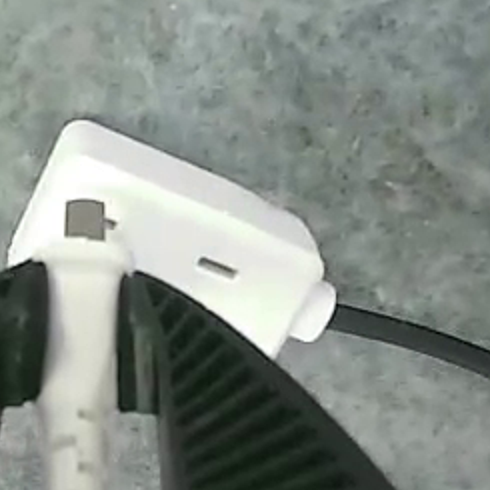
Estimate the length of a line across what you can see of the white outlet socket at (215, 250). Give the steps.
Actual size ≈ 5.7 cm
Opposite edges: (36, 187), (334, 293)
Apparent size = √((334 − 36)² + (293 − 187)²) = 316 px
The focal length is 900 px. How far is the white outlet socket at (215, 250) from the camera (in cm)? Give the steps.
Depth = focal length × actual size / apparent size = 900 × 5.7 / 316 = 16.2 cm
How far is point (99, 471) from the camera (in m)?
0.119
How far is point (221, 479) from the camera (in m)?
0.090
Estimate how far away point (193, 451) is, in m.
0.095
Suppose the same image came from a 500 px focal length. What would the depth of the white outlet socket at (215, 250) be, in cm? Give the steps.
Depth = focal length × actual size / apparent size = 500 × 5.7 / 316 = 9.0 cm
